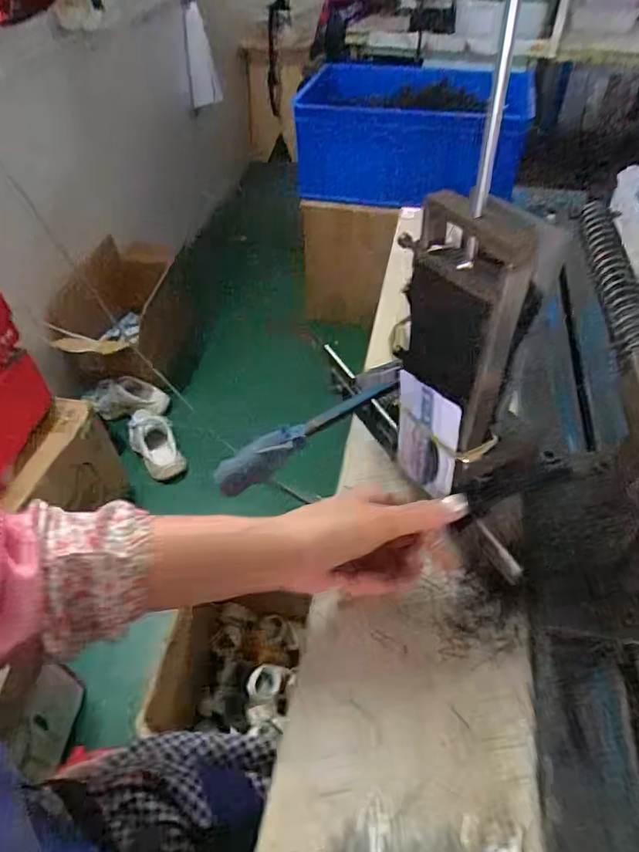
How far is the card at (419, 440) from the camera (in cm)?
34.5
